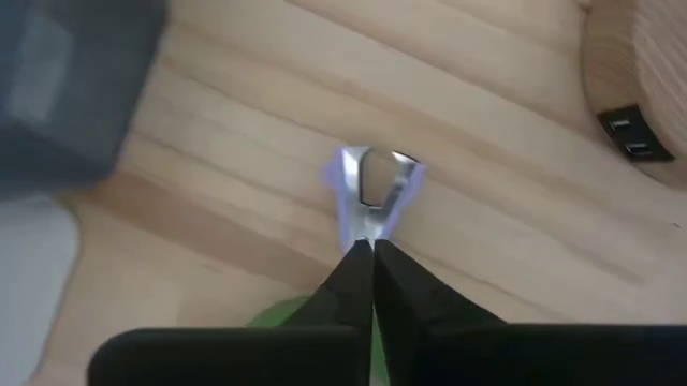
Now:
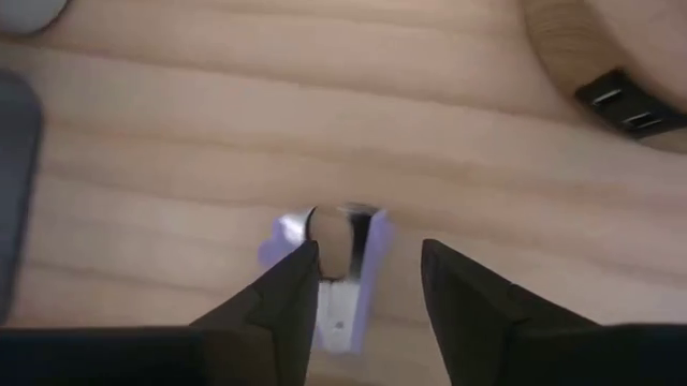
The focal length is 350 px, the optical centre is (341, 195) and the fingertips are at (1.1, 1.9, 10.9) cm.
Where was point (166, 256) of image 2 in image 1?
[244, 155]
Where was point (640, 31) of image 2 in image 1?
[663, 79]
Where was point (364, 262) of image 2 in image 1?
[398, 199]
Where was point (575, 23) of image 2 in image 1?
[616, 59]
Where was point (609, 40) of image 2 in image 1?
[635, 79]
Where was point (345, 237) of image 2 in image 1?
[389, 176]
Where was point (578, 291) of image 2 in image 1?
[544, 262]
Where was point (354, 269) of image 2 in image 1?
[389, 202]
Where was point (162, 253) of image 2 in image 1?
[241, 152]
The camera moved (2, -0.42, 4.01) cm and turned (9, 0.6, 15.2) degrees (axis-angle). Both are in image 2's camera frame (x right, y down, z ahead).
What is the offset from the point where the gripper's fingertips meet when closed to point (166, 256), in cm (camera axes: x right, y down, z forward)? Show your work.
Same point in image 1: (244, 155)
Lens distortion: small
Corrected for the turn = (244, 155) rotated by (-9, -0.6, -15.2) degrees = (240, 237)
Parallax in x = 240 - 166 = 74 px
Pixels from centre = 240 - 341 = -101 px
Depth = (focal length × move right - pixels from centre × move ahead) / parallax = (350 × 2 - (-101) × 4.01) / 74 = (700 - (-405.01)) / 74 = 1105.01 / 74 = 14.9 cm
Right of the camera = (x - centre x) × depth / focal length = (166 - 341) × 14.9 / 350 = -7.5 cm
Down from the camera = (y - centre y) × depth / focal length = (256 - 195) × 14.9 / 350 = 2.6 cm
From the fingertips = (right, down, depth) - fingertips = (-7.5, 2.6, 14.9) - (1.1, 1.9, 10.9) = (-8.6, 0.7, 4.0) cm
Between the fingers? no
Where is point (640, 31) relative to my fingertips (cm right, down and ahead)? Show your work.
Same point in image 1: (663, 79)
Lens distortion: small
Corrected for the turn = (663, 79) rotated by (-9, -0.6, -15.2) degrees = (607, 64)
Parallax in x = 607 - 640 = -33 px
Pixels from centre = 607 - 341 = 266 px
Depth = (focal length × move right - pixels from centre × move ahead) / parallax = (350 × 2 - 266 × 4.01) / (-33) = (700 - 1066.66) / (-33) = -366.66 / (-33) = 11.1 cm
Right of the camera = (x - centre x) × depth / focal length = (640 - 341) × 11.1 / 350 = 9.5 cm
Down from the camera = (y - centre y) × depth / focal length = (31 - 195) × 11.1 / 350 = -5.2 cm
From the fingertips = (right, down, depth) - fingertips = (9.5, -5.2, 11.1) - (1.1, 1.9, 10.9) = (8.4, -7.1, 0.2) cm
Between the fingers? no
